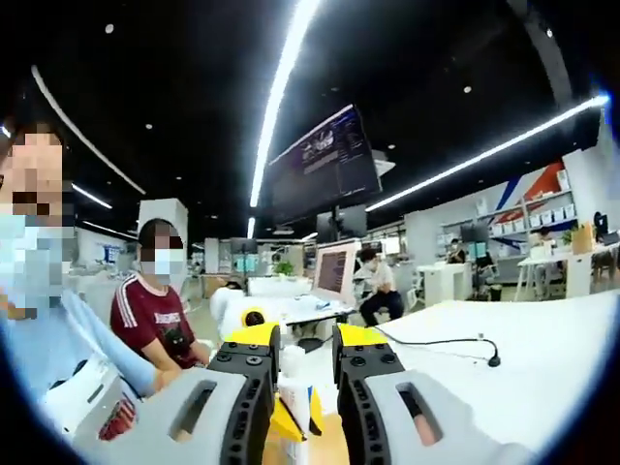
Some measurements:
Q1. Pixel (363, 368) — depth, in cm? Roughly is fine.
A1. It's roughly 6 centimetres from the lens.

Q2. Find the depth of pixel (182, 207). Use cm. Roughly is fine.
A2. The depth is 420 centimetres.

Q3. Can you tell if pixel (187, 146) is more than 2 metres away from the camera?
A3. Yep.

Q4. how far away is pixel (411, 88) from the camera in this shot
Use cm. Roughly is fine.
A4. Maybe 175 centimetres.

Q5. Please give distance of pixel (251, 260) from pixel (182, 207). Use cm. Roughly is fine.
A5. It comes to 212 centimetres.

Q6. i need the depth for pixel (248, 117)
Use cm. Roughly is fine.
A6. It's about 220 centimetres away.

